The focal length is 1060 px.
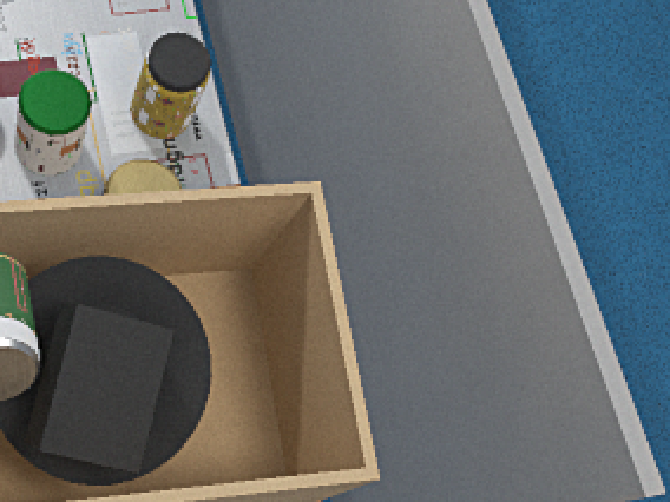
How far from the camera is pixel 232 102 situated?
187.9 centimetres

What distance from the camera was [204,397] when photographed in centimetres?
95.1

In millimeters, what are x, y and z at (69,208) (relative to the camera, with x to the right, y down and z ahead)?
(-222, -35, 871)

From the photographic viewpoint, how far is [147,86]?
106.9cm

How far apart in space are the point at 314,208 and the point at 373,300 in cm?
52.4

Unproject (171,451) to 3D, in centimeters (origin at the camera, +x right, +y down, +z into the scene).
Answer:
(-14.5, 17.9, 93.8)

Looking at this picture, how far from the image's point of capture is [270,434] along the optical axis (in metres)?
1.086

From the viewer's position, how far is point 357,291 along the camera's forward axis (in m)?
1.497

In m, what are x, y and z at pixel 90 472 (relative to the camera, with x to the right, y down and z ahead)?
(-0.213, 0.196, 0.915)

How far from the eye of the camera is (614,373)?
3.360 feet

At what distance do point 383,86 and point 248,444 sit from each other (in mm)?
492

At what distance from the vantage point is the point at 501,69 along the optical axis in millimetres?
1103

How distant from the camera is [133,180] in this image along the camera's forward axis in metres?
1.095

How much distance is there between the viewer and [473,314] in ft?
3.987
